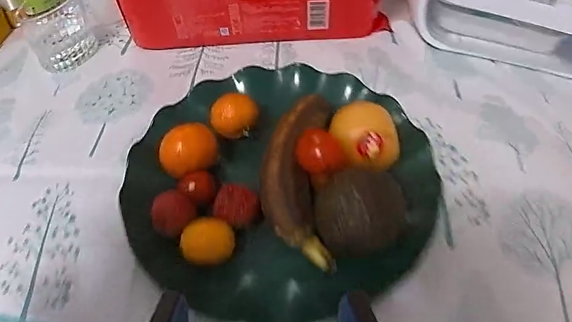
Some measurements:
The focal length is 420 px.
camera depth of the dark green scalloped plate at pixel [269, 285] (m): 0.276
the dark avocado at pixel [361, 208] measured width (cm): 5.7
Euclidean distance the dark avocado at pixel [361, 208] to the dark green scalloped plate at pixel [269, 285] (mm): 81
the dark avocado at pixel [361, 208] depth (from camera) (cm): 24.8
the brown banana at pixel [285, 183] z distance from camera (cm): 28.2
